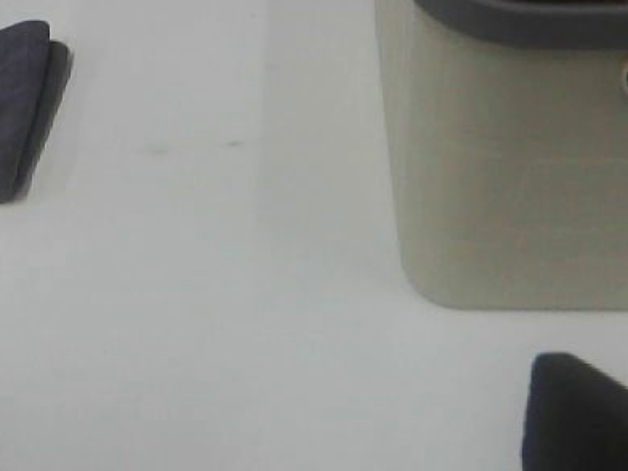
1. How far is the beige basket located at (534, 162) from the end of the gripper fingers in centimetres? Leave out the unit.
25.9
